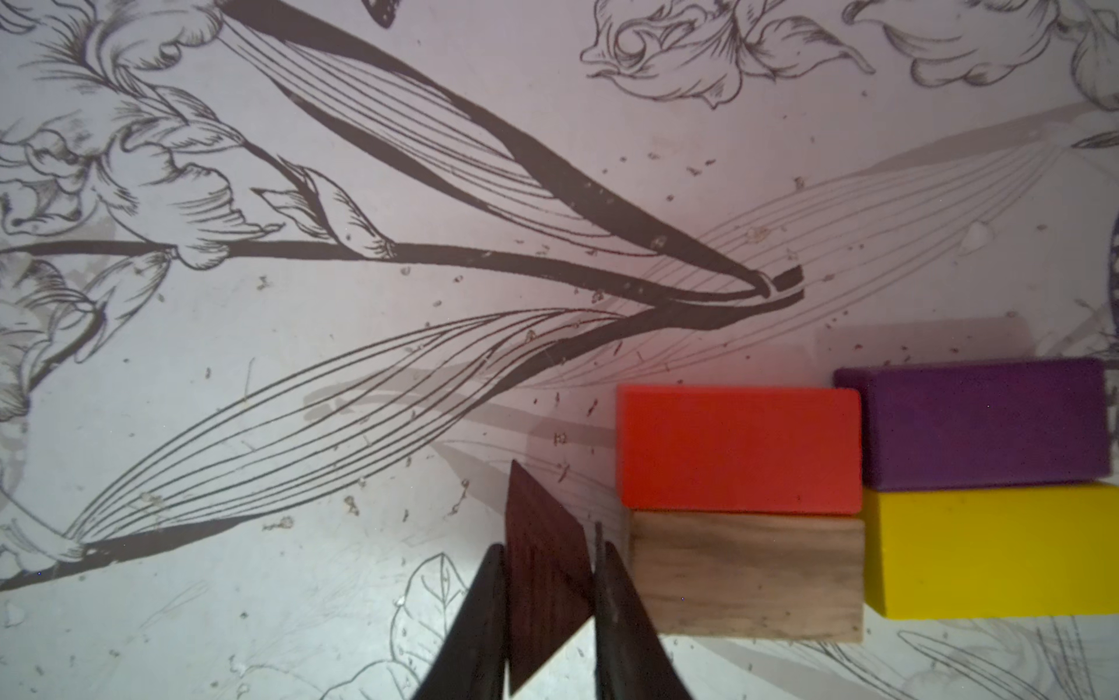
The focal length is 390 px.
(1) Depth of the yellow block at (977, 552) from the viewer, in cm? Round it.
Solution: 10 cm.
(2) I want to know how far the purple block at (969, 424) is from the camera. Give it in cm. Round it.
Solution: 10 cm.
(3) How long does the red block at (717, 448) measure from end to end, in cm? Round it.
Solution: 6 cm.
